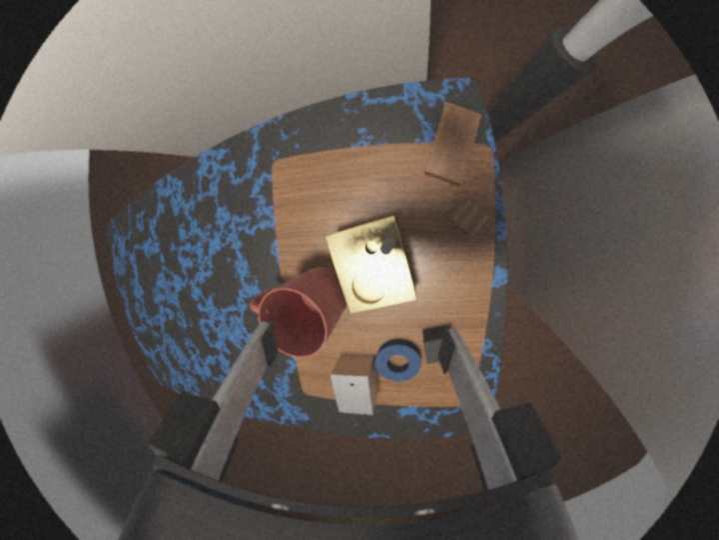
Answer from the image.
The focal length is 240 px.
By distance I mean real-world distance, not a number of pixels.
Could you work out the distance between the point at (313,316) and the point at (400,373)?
6 in

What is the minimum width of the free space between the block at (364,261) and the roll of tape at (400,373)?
3 in

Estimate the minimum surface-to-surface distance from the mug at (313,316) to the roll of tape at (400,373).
3 in

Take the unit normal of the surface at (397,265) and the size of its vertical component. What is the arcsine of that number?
90°

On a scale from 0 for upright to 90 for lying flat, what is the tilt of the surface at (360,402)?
90°

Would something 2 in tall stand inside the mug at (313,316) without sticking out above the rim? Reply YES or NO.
YES

